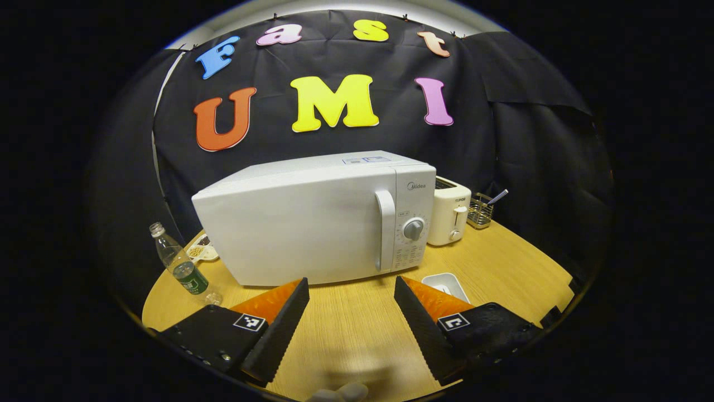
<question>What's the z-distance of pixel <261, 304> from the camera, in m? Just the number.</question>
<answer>0.090</answer>
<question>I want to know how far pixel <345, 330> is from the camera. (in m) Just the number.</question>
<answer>0.205</answer>
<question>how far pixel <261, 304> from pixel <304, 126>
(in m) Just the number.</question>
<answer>0.663</answer>
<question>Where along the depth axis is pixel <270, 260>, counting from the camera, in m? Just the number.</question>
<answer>0.257</answer>
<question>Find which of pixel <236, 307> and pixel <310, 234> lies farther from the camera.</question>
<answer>pixel <310, 234></answer>
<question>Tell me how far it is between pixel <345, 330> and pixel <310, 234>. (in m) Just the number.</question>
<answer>0.180</answer>
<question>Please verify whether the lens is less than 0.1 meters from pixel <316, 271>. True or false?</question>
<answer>False</answer>
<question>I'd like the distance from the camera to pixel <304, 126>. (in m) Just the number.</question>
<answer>0.597</answer>
